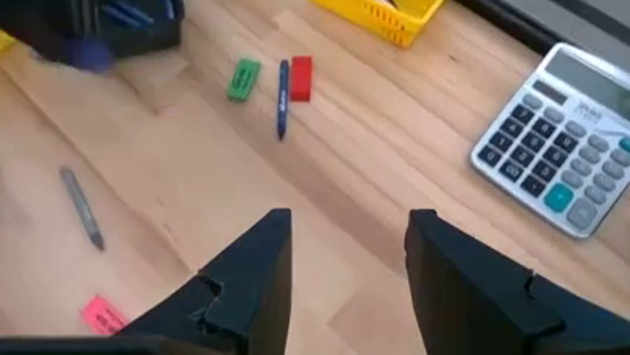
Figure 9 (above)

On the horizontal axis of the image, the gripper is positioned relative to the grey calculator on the left.
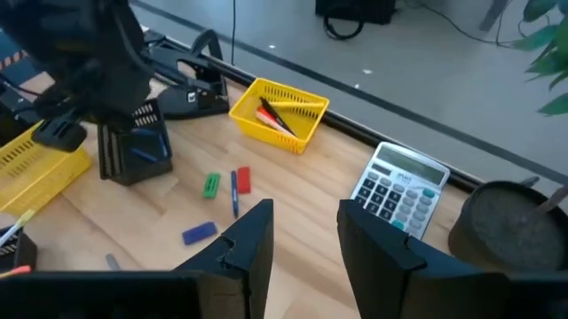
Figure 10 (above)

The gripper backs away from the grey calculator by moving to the left.
